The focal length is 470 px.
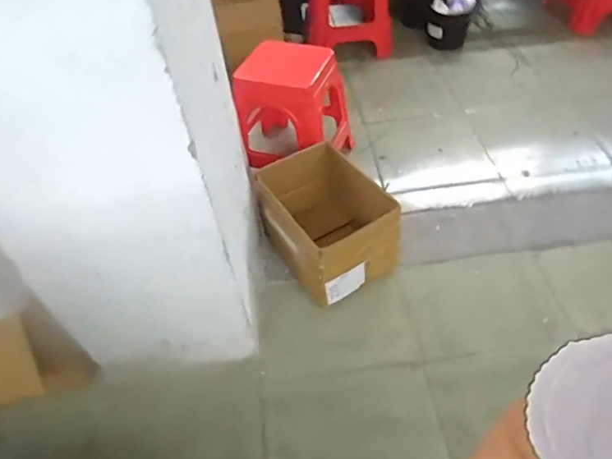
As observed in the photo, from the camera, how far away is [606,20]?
225.6cm

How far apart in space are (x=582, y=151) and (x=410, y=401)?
1.18m

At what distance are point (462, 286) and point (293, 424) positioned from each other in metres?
0.57

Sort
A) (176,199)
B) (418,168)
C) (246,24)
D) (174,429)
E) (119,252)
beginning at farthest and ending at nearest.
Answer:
1. (246,24)
2. (418,168)
3. (174,429)
4. (119,252)
5. (176,199)

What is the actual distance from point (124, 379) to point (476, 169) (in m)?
1.30

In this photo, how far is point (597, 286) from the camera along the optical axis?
49.90 inches

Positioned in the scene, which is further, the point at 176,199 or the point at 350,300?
the point at 350,300

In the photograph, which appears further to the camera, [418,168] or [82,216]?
[418,168]

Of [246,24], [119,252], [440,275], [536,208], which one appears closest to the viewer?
[119,252]

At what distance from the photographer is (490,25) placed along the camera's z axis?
8.413 feet

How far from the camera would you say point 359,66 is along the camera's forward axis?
6.943 feet

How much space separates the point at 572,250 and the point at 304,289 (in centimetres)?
78.3

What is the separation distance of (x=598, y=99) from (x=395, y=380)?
5.218 feet

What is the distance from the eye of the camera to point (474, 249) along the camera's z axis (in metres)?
1.43

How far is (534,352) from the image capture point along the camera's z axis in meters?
1.12

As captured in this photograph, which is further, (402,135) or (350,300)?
(402,135)

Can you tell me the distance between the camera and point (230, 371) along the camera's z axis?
3.913ft

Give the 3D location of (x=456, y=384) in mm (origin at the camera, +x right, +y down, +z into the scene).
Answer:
(358, 369, 1119)

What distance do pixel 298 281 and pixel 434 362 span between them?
0.44 m

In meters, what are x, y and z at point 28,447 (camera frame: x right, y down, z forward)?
(-0.652, 0.512, 1.158)

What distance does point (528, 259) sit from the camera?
134.4 centimetres

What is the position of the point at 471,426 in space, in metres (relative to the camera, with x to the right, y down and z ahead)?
(0.373, 0.442, 1.055)

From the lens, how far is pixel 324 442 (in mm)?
1059
